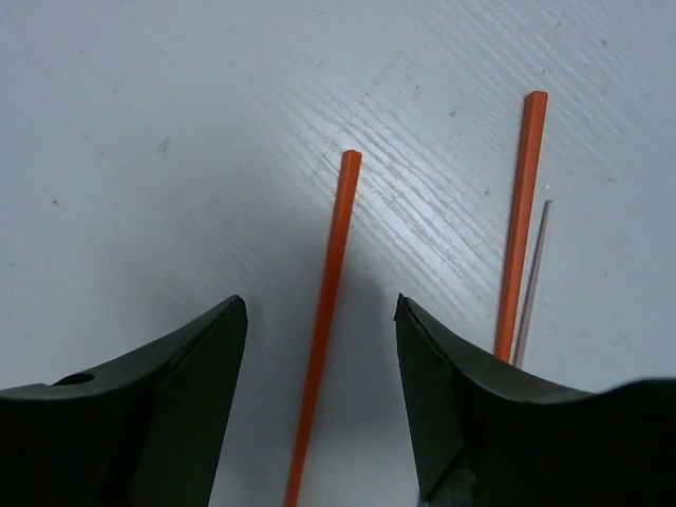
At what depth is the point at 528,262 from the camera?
6.75 inches

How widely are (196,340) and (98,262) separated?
101mm

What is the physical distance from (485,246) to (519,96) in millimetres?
62

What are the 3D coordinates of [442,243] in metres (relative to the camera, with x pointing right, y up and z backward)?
(0.043, 0.007, -0.171)

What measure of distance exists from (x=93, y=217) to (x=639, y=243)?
229 millimetres

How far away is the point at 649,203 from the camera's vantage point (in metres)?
0.170

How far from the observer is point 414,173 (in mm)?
169

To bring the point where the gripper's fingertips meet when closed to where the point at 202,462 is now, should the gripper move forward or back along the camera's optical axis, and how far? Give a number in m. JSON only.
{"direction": "back", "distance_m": 0.049}

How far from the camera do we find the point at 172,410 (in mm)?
82

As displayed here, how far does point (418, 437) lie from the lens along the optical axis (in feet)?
0.354

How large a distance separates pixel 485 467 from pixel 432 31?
16.1 cm

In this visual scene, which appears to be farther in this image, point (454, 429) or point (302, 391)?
point (302, 391)

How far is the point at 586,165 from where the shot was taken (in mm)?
169

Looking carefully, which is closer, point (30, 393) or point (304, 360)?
point (30, 393)

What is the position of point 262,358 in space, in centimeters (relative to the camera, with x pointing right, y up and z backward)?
(-3.2, -4.2, -17.5)

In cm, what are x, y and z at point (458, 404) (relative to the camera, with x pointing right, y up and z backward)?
(2.1, -2.6, -7.3)

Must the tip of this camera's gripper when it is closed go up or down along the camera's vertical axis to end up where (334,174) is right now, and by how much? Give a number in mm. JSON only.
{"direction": "up", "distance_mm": 51}

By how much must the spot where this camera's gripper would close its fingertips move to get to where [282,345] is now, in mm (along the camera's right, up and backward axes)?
(-17, -20, -26)

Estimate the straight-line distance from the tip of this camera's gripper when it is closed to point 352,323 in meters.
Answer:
0.029

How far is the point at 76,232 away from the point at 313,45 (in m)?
0.125

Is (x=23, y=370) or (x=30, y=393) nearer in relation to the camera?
(x=30, y=393)

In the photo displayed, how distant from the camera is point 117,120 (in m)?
0.169

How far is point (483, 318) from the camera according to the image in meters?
0.174

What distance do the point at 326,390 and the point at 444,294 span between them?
0.211 feet

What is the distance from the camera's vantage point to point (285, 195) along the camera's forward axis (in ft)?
0.559
